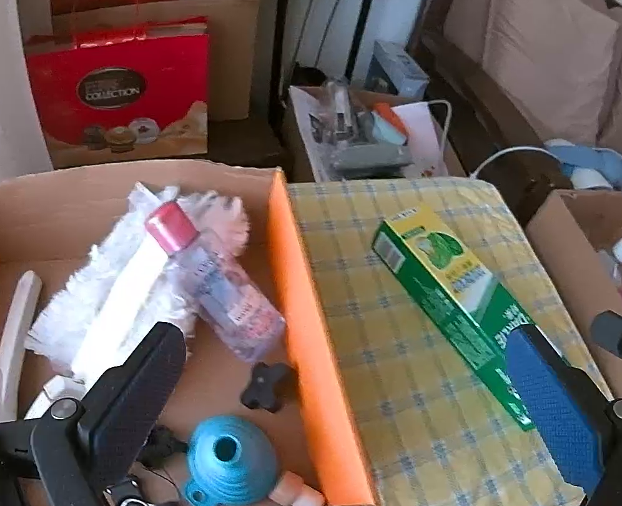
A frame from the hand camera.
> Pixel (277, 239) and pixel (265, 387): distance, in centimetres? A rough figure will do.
A straight line from pixel (277, 239) to pixel (265, 387) would be 11 centimetres long.
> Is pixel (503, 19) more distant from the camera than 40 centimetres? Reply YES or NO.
YES
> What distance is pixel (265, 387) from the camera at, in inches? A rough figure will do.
From the lens, pixel (265, 387) is about 10 inches away.
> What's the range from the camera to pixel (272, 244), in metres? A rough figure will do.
Along the camera's viewing axis, pixel (272, 244) is 0.31 metres out.
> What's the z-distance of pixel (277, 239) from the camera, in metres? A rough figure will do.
Seen from the camera, pixel (277, 239) lies at a depth of 0.29 metres.
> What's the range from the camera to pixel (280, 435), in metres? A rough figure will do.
Relative to the camera, pixel (280, 435) sits at a depth of 0.25 metres.
